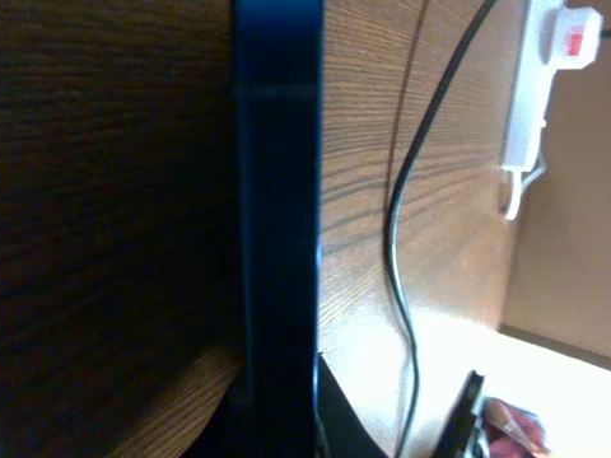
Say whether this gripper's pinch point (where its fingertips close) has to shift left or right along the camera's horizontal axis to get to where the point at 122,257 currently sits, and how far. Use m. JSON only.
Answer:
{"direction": "left", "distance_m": 0.029}

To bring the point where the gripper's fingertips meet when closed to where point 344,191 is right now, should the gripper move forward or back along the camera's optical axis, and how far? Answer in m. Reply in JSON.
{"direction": "forward", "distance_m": 0.052}

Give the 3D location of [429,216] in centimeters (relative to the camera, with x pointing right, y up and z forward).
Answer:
(7.2, 0.7, 24.6)

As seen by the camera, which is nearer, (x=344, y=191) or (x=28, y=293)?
(x=28, y=293)

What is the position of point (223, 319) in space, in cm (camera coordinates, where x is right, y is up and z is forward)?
(-2.1, -2.3, 10.3)

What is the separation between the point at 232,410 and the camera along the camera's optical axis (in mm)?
67

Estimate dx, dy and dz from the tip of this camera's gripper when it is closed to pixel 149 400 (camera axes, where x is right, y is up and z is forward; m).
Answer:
(-0.029, -0.003, -0.007)

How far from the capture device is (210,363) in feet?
0.34

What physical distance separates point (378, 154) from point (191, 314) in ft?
0.34

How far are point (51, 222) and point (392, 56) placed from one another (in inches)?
5.48

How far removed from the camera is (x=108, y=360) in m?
0.08

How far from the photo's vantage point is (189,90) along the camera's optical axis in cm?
8.2

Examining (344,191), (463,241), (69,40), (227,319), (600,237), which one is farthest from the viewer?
(600,237)

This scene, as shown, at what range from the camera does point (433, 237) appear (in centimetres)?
26.0

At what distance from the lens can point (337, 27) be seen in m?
0.13

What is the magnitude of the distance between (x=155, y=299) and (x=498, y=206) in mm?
464

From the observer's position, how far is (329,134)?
0.13 meters

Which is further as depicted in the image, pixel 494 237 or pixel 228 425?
pixel 494 237

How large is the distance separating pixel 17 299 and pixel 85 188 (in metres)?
0.02

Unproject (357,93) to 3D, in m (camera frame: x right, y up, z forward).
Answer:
(0.018, 0.047, 0.143)

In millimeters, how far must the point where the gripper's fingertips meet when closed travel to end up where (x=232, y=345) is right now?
20

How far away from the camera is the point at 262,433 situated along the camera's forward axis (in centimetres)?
6.3

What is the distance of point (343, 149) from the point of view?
0.14 m

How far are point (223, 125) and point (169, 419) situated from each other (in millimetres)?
69

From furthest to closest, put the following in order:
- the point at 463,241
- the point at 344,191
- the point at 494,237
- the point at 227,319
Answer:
the point at 494,237 > the point at 463,241 > the point at 344,191 > the point at 227,319

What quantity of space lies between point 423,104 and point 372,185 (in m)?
0.06

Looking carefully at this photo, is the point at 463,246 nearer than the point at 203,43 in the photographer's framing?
No
